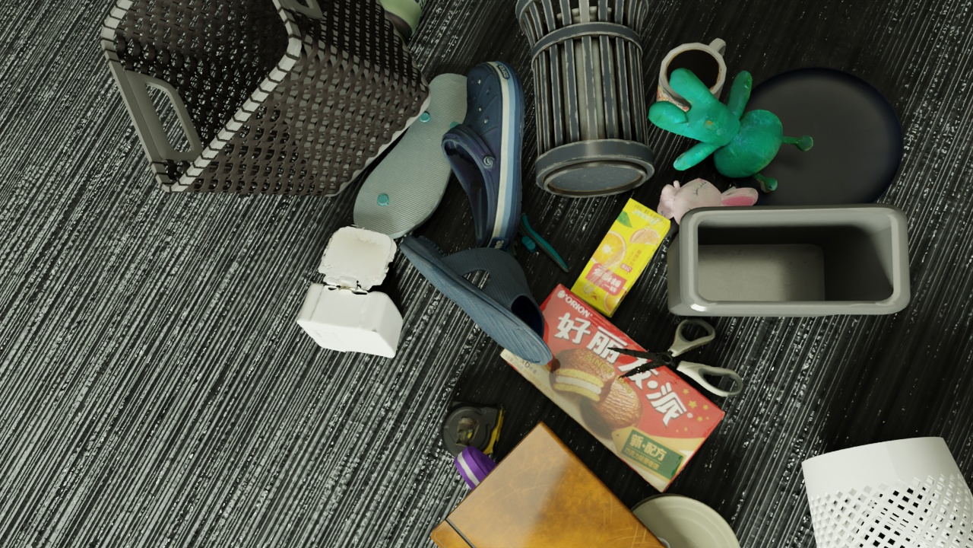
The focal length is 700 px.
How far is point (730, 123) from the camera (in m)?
0.761
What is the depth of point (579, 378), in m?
0.775
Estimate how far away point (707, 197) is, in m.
0.801
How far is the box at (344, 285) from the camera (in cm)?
85.8
